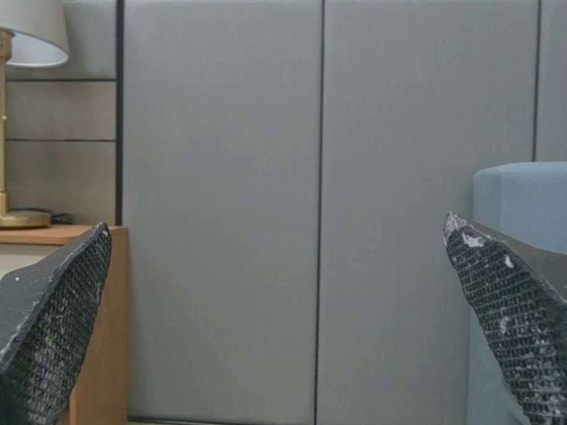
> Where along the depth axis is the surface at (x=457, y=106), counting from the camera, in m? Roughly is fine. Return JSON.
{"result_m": 1.14}
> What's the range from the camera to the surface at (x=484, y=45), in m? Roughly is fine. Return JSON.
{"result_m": 1.13}
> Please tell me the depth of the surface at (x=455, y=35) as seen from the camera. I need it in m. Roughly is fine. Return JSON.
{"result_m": 1.12}
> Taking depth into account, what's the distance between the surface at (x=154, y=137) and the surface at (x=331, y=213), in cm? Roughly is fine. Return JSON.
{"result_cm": 53}
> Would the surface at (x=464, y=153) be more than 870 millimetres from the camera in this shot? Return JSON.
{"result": true}
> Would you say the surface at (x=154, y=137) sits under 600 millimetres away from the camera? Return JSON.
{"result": false}
